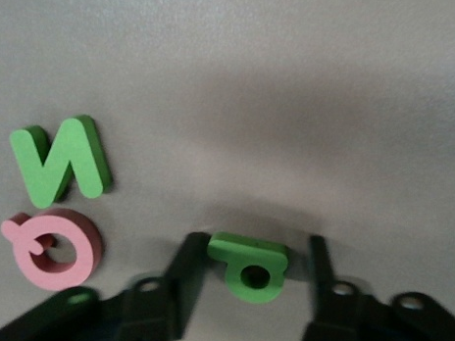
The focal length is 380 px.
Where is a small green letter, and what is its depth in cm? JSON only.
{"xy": [75, 153], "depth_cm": 14.1}
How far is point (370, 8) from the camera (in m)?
0.137
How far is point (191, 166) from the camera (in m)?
0.149
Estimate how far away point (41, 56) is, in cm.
14.2
